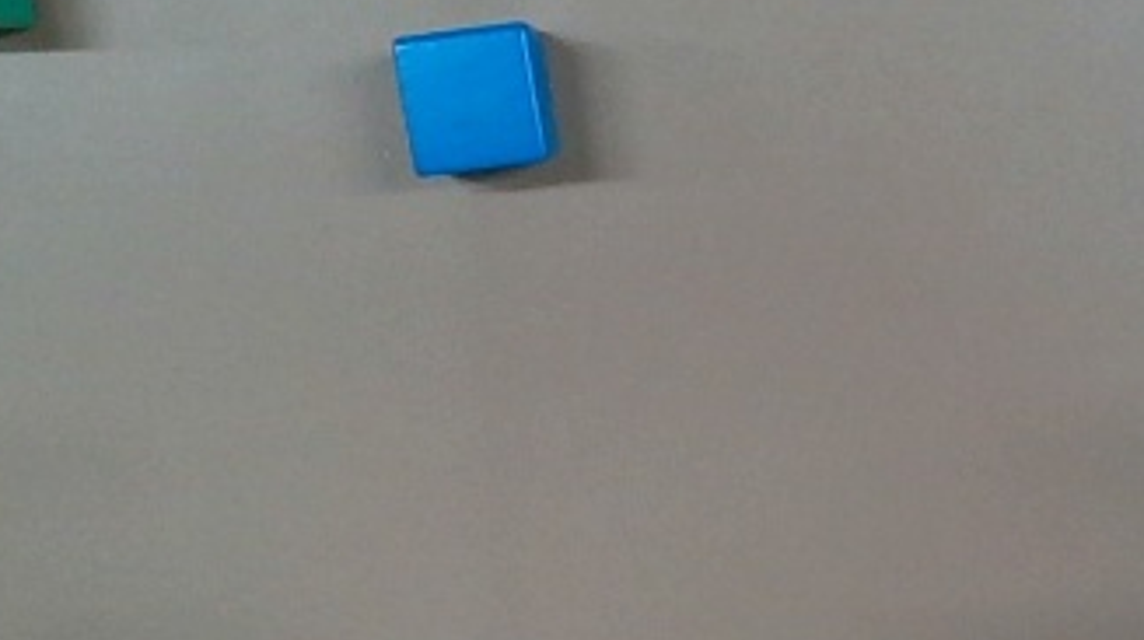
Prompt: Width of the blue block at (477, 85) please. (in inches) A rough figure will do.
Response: About 2 in, judging by the image.

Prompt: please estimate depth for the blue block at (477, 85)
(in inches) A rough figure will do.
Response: Maybe 19 in.

